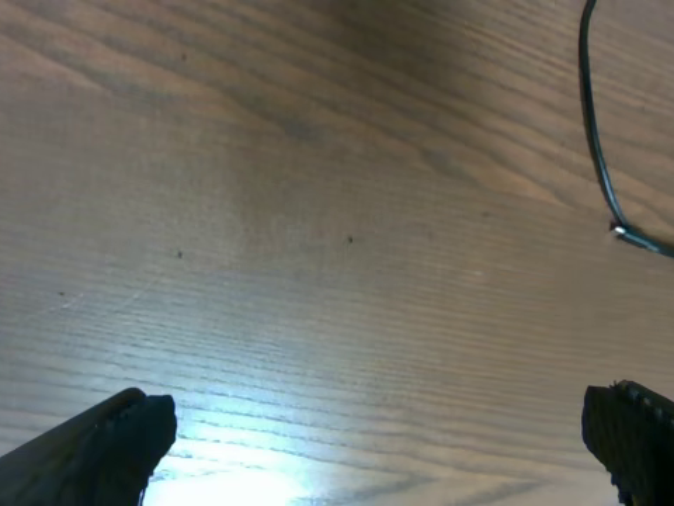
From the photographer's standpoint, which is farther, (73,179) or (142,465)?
(73,179)

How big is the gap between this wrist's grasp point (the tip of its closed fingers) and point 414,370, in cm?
17.8

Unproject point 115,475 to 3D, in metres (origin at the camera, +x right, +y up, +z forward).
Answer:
(-0.040, -0.041, 0.087)

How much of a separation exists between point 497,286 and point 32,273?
24.6cm

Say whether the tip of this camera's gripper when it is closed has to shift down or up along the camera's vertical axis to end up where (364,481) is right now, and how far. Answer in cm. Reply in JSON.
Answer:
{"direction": "down", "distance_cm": 9.8}

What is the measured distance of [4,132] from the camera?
0.223m

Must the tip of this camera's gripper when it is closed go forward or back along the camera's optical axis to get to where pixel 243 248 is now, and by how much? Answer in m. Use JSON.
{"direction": "forward", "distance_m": 0.150}

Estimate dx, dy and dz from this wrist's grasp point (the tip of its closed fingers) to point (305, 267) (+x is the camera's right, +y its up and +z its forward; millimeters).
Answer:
(-24, 26, 156)

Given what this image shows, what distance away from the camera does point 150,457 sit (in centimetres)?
9.9

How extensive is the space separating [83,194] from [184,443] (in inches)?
5.29

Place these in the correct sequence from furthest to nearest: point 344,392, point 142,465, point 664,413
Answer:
point 344,392
point 142,465
point 664,413

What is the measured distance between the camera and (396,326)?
0.262 meters

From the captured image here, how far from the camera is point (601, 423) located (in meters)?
0.087

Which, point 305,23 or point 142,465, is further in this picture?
point 305,23

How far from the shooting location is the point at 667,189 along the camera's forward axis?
29.5 centimetres

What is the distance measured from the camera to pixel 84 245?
9.09 inches

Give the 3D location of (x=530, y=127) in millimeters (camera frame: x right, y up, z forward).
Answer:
(120, 78, 273)

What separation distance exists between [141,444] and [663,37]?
14.81 inches

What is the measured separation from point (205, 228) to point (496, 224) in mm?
167

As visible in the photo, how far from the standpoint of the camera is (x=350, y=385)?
258mm

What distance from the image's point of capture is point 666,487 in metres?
0.068

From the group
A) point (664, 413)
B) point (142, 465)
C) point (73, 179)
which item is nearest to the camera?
point (664, 413)

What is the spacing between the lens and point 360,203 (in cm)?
25.5

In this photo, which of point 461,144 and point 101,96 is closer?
point 101,96

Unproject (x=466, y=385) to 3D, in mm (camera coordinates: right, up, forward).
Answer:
(79, -81, 271)

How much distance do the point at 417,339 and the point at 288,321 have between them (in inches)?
2.99

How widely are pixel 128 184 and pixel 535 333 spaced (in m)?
0.248
